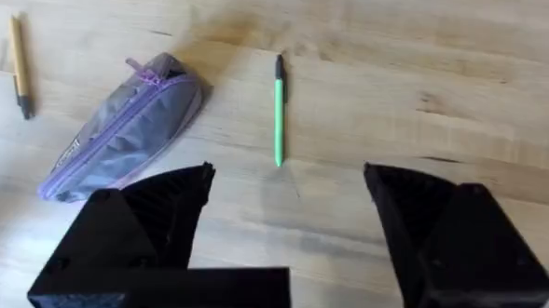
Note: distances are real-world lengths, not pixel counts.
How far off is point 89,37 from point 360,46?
370 millimetres

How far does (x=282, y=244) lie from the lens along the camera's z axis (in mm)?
440

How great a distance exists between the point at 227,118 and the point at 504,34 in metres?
0.382

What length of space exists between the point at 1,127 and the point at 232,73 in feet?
1.056

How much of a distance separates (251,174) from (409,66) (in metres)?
0.252

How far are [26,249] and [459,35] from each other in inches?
25.16

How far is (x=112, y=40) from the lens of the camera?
469 millimetres

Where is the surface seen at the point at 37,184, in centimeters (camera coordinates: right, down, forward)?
(-31.5, 4.1, 46.5)

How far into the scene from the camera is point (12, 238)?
1.526 ft

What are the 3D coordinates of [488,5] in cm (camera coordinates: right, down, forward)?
(28.5, -19.9, 43.9)

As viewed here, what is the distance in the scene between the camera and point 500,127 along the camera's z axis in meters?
0.429

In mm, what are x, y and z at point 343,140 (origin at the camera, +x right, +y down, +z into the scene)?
(90, -17, 442)

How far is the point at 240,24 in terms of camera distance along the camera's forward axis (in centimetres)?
45.9

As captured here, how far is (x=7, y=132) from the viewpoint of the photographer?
471mm

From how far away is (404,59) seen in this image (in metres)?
0.442

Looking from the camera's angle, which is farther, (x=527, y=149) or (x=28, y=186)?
(x=28, y=186)

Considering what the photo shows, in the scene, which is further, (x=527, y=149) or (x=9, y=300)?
(x=9, y=300)

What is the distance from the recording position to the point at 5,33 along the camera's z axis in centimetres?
47.9

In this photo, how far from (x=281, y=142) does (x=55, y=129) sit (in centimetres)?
30.5

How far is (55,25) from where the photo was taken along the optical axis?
47.5 cm
